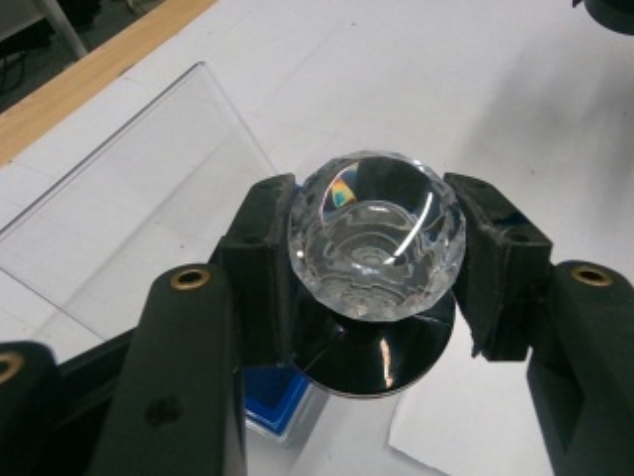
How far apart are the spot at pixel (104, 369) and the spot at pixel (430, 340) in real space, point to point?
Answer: 72 millimetres
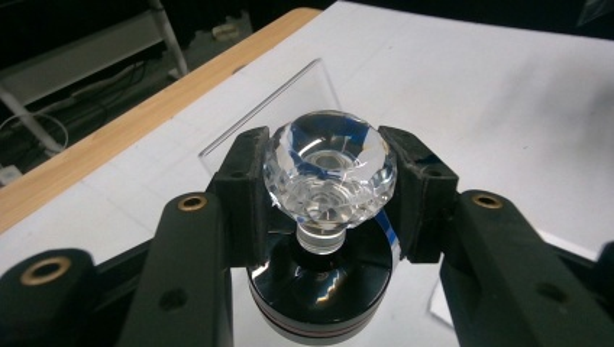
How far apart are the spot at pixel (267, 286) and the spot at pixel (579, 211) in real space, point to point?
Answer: 276 millimetres
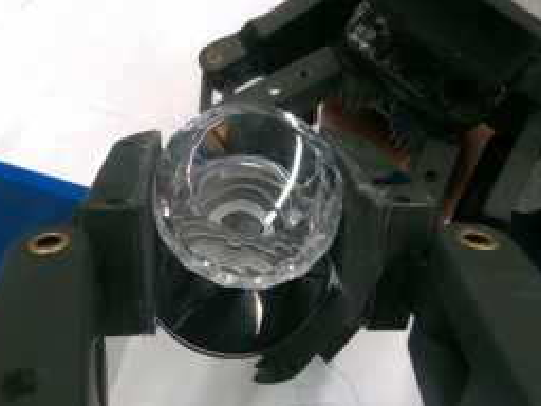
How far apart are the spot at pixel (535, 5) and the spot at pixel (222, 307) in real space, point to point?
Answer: 83 millimetres
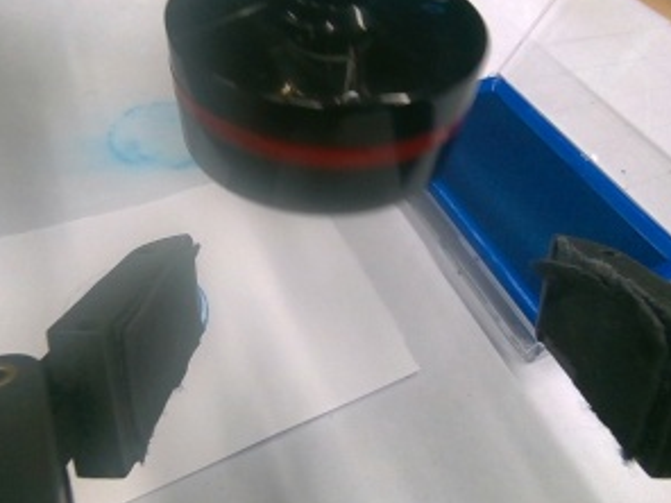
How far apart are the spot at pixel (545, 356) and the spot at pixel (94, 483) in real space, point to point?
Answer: 150 millimetres
